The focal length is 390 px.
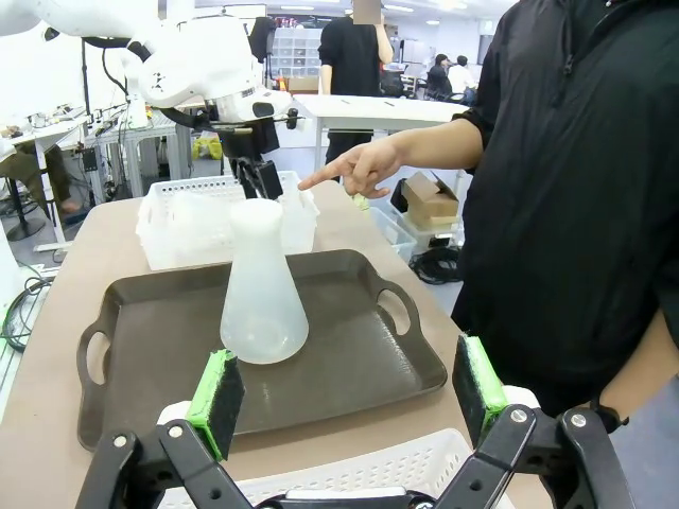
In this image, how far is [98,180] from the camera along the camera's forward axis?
7.775ft

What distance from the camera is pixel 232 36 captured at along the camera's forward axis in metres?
0.444

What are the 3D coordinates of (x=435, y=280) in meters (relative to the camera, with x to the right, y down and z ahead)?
(0.566, 0.078, 2.082)

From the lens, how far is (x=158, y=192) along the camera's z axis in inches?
30.24

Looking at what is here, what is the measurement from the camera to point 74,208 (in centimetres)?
259.4

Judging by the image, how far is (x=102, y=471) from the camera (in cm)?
7.5

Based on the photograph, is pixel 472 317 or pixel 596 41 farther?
pixel 472 317

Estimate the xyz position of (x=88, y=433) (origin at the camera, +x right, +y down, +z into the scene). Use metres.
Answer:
(-0.271, 0.185, 0.341)

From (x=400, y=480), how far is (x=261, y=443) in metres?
0.140

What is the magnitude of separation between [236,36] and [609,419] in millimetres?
691

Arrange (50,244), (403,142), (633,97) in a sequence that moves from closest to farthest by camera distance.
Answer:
1. (633,97)
2. (403,142)
3. (50,244)

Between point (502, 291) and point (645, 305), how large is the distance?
0.197 metres

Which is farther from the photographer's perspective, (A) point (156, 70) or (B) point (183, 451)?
(A) point (156, 70)

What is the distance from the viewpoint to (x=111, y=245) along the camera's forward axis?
2.523 feet

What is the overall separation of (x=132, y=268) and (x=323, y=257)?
1.222 ft

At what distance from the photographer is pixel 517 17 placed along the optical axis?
422 mm

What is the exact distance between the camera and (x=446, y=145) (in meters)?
0.565

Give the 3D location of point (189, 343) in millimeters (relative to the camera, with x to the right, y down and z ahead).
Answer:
(-193, 103, 491)

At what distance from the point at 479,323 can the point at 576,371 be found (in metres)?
0.180

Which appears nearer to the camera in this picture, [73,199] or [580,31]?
[580,31]

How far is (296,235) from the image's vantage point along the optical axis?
0.678 m

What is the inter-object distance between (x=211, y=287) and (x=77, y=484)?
0.379 meters

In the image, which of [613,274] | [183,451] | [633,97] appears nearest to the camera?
[183,451]
